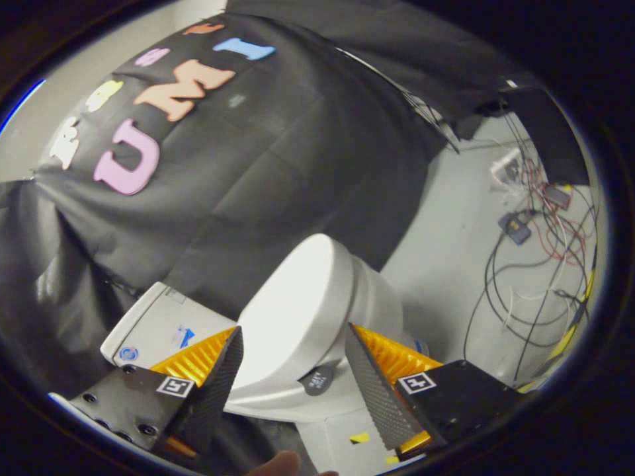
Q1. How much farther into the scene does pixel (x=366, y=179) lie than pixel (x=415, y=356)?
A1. by 674 millimeters

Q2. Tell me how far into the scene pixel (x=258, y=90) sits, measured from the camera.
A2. It's 599 millimeters away.

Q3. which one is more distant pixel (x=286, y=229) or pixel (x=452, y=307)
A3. Pixel (x=286, y=229), I'd say.

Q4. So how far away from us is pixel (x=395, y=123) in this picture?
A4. It's roughly 765 millimeters from the lens.

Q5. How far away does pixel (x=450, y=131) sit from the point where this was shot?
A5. About 948 millimeters.

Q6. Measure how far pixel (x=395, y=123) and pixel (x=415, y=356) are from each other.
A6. ~970 millimeters

